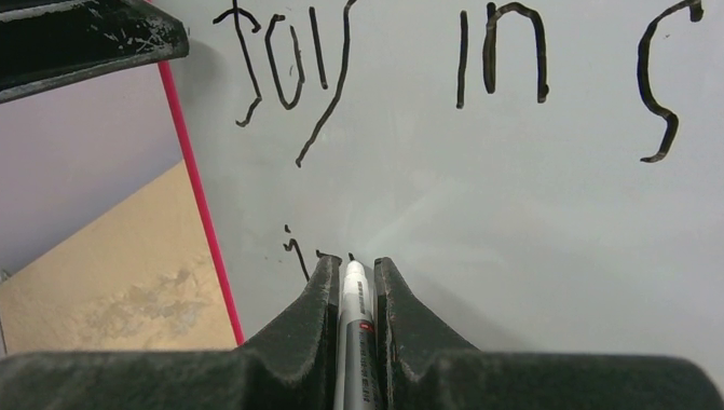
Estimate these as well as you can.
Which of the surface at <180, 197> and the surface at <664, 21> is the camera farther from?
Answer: surface at <180, 197>
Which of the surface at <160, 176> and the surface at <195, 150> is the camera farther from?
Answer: surface at <160, 176>
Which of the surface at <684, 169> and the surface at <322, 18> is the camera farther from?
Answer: surface at <322, 18>
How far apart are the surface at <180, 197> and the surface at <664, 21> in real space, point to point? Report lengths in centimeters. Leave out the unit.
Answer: 49.8
